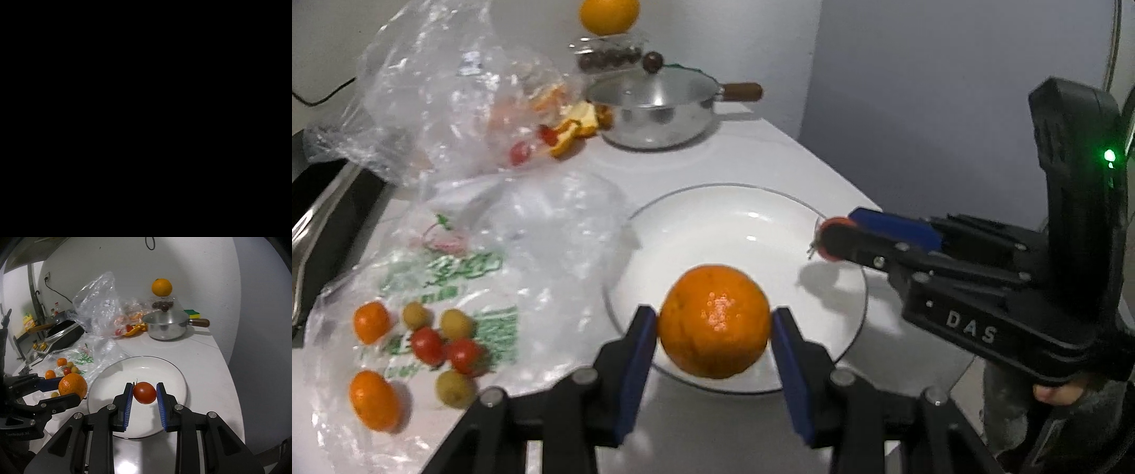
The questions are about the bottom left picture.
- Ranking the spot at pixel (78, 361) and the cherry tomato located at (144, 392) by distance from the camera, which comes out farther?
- The spot at pixel (78, 361) is further.
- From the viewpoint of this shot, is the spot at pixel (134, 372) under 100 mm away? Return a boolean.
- False
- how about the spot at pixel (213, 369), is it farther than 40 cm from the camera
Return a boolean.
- False
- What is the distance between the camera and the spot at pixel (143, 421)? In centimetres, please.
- Its depth is about 15.8 cm.
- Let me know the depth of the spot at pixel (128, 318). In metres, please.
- Roughly 0.449 m from the viewpoint.
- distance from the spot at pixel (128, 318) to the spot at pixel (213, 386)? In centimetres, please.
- 39.7 cm
